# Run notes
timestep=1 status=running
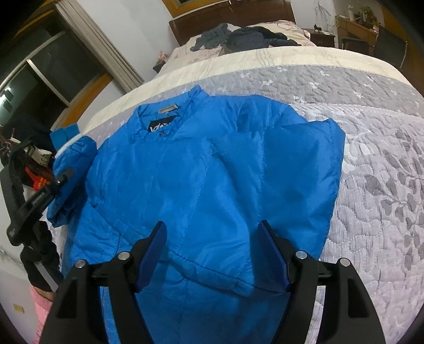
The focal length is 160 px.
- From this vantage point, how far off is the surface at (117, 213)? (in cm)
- 20.3 centimetres.
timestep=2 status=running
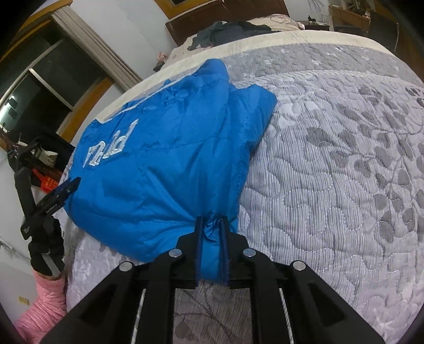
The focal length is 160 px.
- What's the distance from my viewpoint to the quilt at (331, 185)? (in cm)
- 10.9 centimetres.
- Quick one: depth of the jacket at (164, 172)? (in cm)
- 12.4 centimetres.
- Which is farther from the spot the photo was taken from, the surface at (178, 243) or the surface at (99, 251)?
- The surface at (99, 251).
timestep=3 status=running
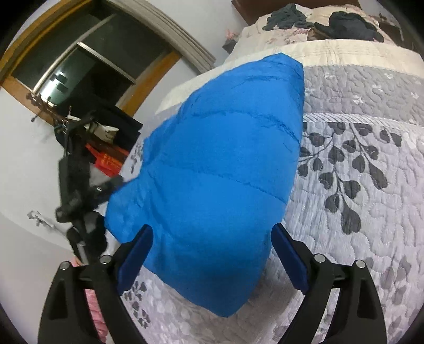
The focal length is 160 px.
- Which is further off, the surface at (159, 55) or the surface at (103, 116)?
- The surface at (159, 55).
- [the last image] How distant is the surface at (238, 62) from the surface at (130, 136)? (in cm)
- 99.2 centimetres.
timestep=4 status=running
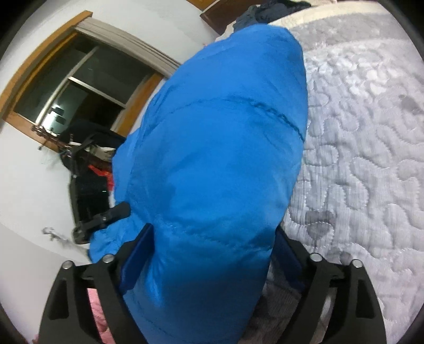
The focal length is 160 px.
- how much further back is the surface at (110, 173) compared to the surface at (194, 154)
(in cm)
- 114.9 centimetres.
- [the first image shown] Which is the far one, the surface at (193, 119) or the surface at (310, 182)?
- The surface at (193, 119).
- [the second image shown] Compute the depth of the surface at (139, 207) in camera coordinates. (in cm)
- 12.8 centimetres.
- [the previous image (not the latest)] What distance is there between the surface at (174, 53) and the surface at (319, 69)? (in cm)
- 193.3 centimetres.
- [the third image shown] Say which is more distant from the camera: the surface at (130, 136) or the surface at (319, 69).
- The surface at (130, 136).
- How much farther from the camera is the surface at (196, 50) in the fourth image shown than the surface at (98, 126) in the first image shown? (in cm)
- 159.6 centimetres.
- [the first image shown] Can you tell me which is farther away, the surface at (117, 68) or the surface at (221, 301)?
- The surface at (117, 68).
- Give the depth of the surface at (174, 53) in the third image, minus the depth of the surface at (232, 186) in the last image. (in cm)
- 139.0 centimetres.
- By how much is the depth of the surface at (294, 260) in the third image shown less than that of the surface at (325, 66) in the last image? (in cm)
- 4.6 centimetres.
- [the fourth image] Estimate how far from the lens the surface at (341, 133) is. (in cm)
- 9.9 centimetres.
